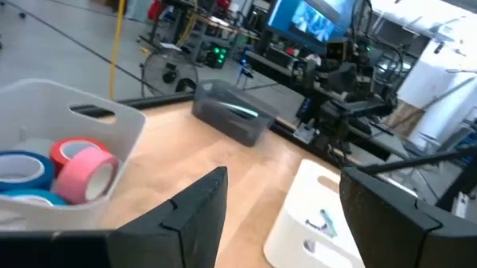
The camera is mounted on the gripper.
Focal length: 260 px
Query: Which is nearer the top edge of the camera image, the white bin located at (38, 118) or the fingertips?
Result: the white bin located at (38, 118)
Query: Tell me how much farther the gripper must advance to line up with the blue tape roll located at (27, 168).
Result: ~141 millimeters
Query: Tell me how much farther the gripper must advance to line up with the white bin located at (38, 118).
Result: ~211 millimeters
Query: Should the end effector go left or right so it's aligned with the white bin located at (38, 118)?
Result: left
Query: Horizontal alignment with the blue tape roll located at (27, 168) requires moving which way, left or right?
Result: left
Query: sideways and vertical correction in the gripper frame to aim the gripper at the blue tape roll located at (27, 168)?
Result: left by 252 millimeters, down by 74 millimeters
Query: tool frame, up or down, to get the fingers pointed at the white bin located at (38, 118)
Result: down
